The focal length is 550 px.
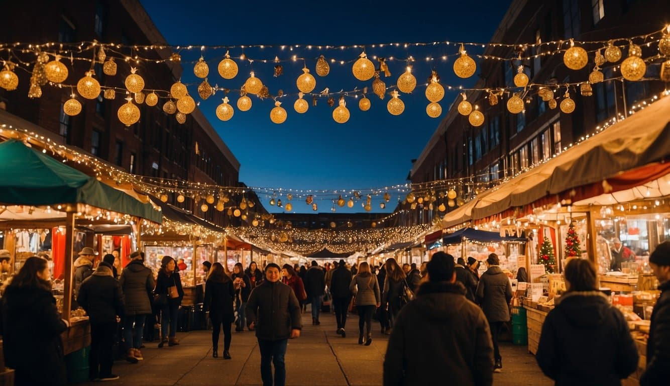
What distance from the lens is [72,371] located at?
8.66 meters

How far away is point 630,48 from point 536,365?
226 inches

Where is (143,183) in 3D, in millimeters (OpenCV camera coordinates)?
(-9204, -472, 26531)

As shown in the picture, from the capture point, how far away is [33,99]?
22000mm

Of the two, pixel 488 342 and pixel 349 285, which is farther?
pixel 349 285

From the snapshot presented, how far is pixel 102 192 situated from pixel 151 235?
35.6ft

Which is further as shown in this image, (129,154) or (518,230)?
(129,154)

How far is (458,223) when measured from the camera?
12852 mm

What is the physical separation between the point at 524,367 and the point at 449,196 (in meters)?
15.9

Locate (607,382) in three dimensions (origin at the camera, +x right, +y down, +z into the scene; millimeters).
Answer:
(1951, 1352, 3938)

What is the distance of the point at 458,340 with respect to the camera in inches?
152

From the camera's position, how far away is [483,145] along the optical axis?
1519 inches

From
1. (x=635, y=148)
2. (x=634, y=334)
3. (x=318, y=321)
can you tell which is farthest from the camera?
(x=318, y=321)

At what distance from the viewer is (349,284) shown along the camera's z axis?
15047 millimetres

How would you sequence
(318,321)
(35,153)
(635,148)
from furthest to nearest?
(318,321)
(35,153)
(635,148)

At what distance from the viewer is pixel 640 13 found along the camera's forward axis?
657 inches

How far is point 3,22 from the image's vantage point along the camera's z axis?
2175 centimetres

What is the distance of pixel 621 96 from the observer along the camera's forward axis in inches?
736

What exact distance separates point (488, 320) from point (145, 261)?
14.4 metres

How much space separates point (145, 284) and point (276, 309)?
4.65 metres

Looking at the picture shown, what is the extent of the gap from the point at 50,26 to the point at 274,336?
2128 centimetres

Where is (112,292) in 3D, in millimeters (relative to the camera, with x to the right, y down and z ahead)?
(-3589, 1606, 8875)

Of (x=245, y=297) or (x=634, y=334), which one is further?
(x=245, y=297)
